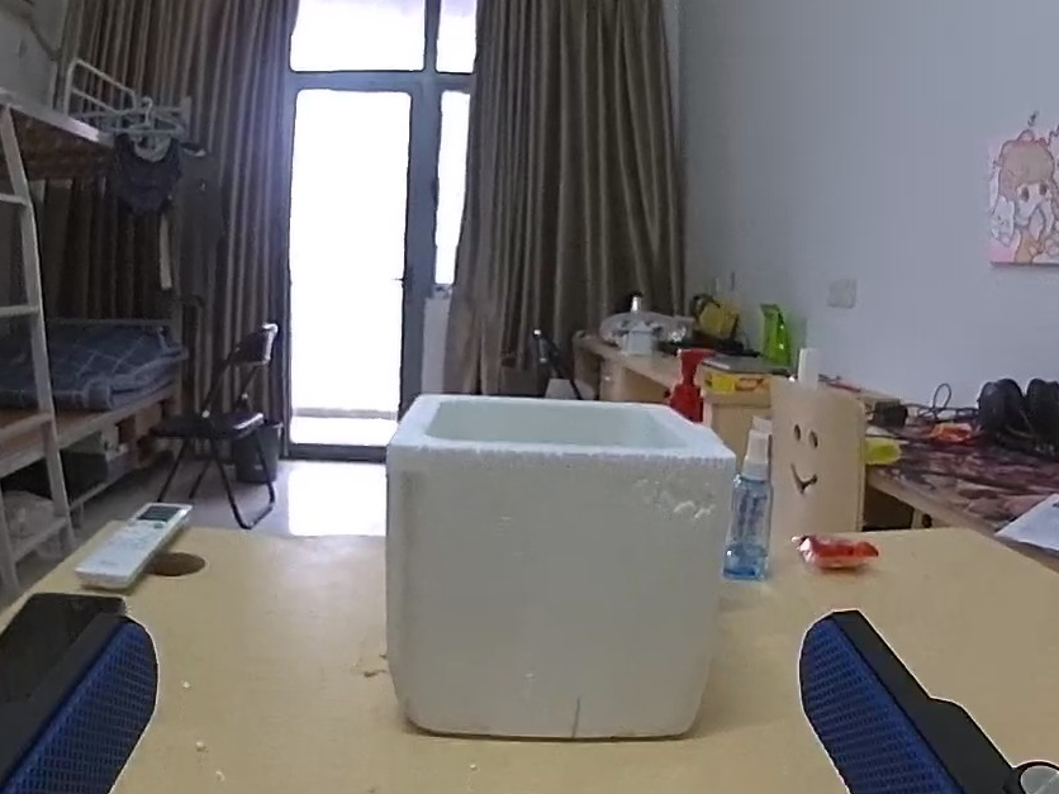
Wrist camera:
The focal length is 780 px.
- Compute the depth of the black phone in camera coordinates.
- Approximately 44.2 cm.
- Compute the depth of the white foam block in camera coordinates.
- Approximately 37.2 cm.
- Compute the depth of the remote in camera coordinates.
- Approximately 57.8 cm.
- Compute the depth of the small spray bottle @ (748, 551) in camera coordinates.
- Approximately 63.2 cm.
- How wide does the white foam block measure?
- Approximately 16.7 cm.
